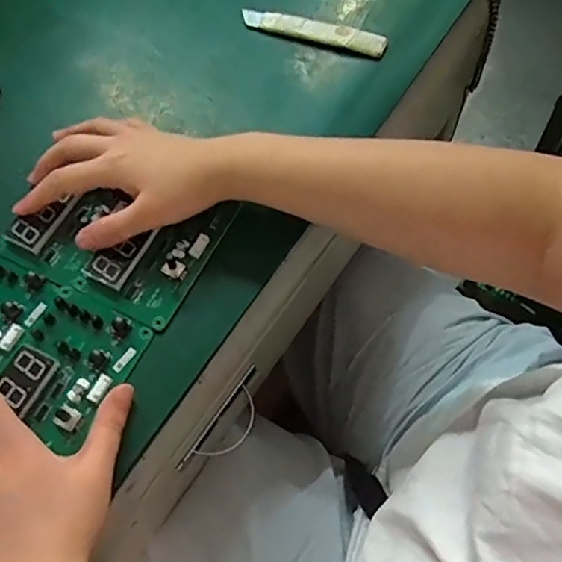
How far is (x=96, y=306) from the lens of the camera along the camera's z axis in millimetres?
401

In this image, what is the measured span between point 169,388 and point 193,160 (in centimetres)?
15.6

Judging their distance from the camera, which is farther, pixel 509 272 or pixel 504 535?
pixel 509 272

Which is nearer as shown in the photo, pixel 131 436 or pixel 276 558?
pixel 131 436

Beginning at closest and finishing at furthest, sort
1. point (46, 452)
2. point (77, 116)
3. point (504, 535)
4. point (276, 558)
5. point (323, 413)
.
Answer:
1. point (504, 535)
2. point (46, 452)
3. point (276, 558)
4. point (77, 116)
5. point (323, 413)

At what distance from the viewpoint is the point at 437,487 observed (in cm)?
36.6

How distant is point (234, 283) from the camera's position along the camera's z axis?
0.41 meters

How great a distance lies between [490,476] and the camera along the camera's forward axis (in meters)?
0.29

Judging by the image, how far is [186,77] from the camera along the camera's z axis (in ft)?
1.65

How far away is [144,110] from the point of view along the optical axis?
0.49 meters

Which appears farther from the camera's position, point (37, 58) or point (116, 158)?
point (37, 58)

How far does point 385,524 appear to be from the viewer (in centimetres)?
37.5

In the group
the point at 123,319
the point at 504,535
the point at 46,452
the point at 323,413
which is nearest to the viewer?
the point at 504,535

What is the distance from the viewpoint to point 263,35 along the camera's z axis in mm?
514

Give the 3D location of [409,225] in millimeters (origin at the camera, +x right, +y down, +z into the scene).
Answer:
(82, -36, 358)

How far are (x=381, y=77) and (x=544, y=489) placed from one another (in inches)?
14.95

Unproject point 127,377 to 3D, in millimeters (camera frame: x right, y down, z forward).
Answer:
(-103, 64, 384)

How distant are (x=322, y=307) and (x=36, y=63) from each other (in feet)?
1.24

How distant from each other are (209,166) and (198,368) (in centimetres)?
13.8

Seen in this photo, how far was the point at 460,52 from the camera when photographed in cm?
61.5

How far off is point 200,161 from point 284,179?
0.201 ft

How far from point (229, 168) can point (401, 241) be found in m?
0.12

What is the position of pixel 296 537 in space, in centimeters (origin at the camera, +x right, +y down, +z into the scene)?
(1.3, 20.4, 45.4)
